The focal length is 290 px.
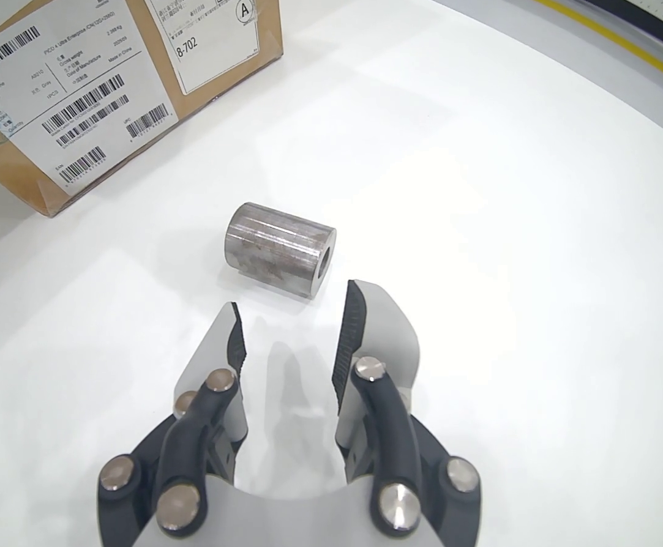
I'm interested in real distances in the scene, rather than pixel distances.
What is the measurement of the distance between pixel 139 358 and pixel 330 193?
0.152 meters

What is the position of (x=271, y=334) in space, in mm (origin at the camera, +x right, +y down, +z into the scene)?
(-34, 36, 160)

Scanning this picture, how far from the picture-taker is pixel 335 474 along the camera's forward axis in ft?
0.440

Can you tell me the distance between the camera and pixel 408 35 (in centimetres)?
25.9

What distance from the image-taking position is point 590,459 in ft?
0.452

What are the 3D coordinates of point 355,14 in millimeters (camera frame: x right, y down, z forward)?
(22, -238, 274)

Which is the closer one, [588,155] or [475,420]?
[475,420]

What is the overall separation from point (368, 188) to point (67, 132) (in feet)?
0.639

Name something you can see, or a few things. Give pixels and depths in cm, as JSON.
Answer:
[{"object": "metal cylinder", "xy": [280, 257], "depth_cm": 14.4}]

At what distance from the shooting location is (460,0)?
149.0 cm

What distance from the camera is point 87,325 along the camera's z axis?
0.533ft

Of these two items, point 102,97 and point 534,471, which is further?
point 102,97

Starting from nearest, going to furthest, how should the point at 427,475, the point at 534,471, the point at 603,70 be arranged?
the point at 427,475, the point at 534,471, the point at 603,70

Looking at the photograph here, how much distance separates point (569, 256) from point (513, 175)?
6.1 centimetres

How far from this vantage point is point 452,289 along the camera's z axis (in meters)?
0.170

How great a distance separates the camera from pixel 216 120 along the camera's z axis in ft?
0.738

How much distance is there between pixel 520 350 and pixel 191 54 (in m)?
0.275

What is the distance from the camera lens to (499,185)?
19.8cm
